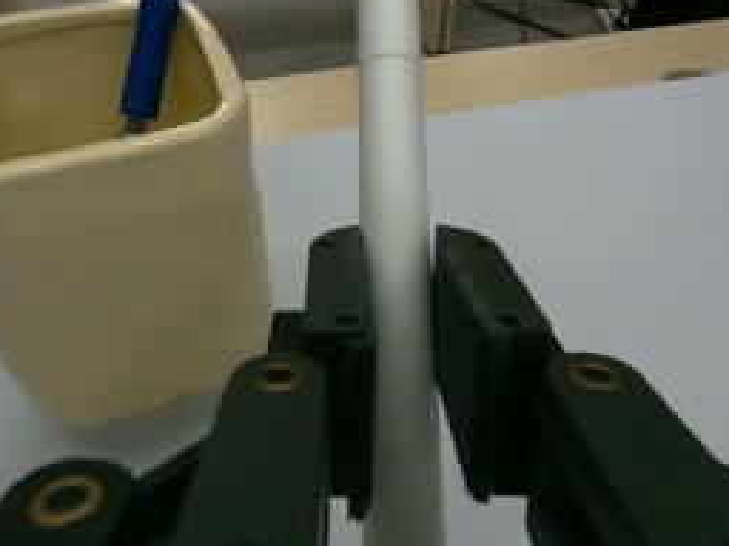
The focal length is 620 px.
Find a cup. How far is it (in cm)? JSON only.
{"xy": [89, 228], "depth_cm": 14.7}
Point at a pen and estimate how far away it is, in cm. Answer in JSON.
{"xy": [160, 1], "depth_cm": 17.9}
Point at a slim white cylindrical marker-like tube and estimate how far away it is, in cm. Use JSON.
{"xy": [402, 524], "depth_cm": 8.9}
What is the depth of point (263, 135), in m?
0.364
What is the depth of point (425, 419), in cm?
9.4
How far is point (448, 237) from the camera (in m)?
0.099
